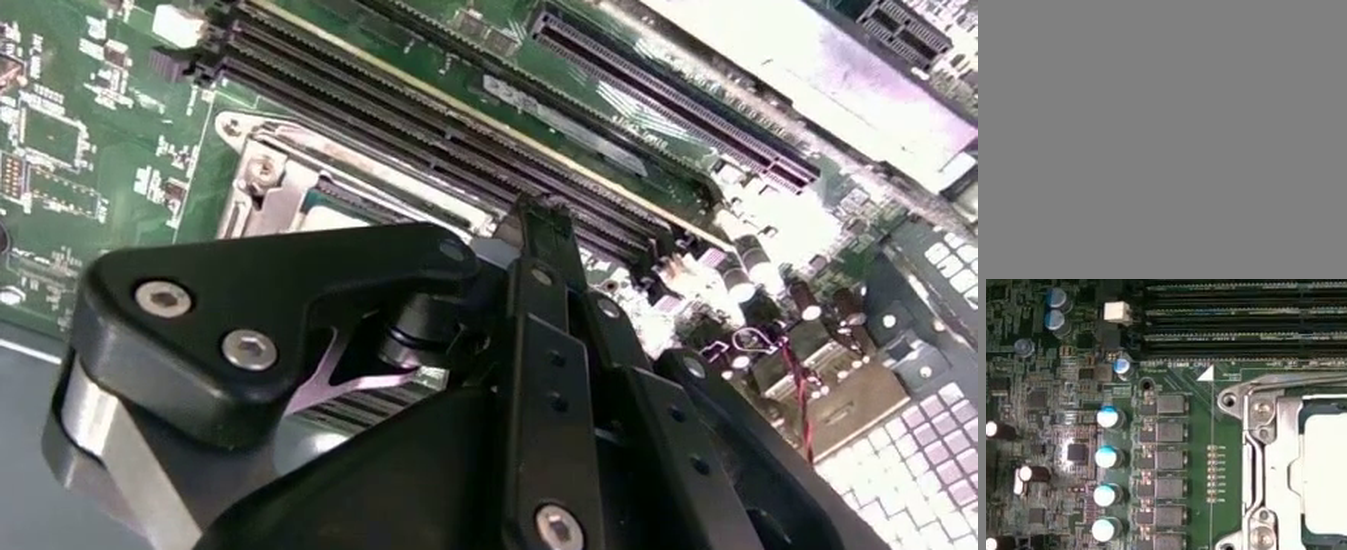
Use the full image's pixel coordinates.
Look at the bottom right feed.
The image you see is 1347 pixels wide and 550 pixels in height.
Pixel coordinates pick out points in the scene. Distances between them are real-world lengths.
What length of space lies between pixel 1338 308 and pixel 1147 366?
0.08 metres

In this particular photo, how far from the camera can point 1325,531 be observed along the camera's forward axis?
0.17 m

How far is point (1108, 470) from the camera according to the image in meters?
0.20

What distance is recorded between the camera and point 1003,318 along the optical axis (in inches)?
8.64

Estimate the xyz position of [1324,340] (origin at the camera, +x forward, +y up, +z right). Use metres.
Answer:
(0.191, 0.028, 0.060)

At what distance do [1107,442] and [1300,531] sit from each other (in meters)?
0.08

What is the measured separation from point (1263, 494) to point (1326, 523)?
2.4cm

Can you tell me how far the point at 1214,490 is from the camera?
0.19 metres

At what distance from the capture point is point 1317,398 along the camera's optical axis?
0.605 ft

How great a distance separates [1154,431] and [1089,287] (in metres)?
0.07

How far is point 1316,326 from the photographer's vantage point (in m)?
0.19

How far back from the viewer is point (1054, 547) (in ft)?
0.66

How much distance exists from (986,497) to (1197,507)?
8.1 cm

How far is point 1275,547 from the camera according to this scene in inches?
7.07

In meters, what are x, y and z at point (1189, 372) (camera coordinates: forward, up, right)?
(0.201, 0.016, 0.009)

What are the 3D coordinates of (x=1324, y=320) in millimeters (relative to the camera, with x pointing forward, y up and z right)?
(190, 36, 60)

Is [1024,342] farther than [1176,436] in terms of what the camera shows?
Yes

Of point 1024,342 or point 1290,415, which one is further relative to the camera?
point 1024,342

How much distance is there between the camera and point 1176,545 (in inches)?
7.28

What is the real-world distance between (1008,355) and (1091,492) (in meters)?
0.07
